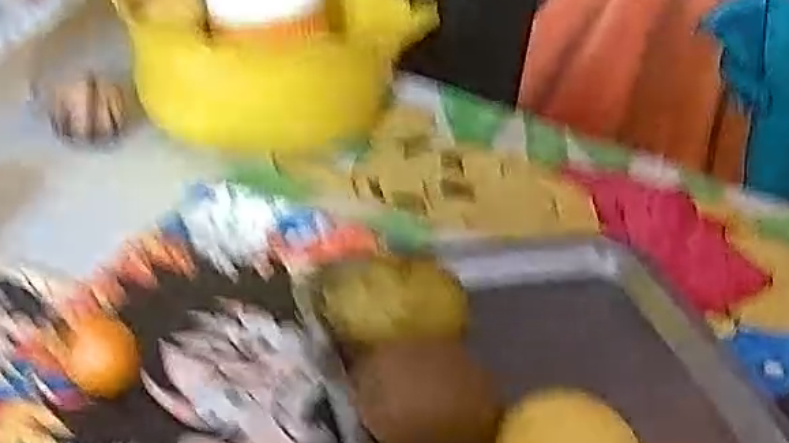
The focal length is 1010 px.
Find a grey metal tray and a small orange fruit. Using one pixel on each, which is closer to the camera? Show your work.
Grey metal tray: at (560, 310), depth ≈ 54.4 cm
Small orange fruit: at (98, 346), depth ≈ 42.4 cm
Compare the depths: 42.4 < 54.4
Closer to the camera: small orange fruit
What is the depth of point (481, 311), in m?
0.534
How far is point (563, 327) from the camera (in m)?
0.531
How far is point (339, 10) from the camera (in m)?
0.745
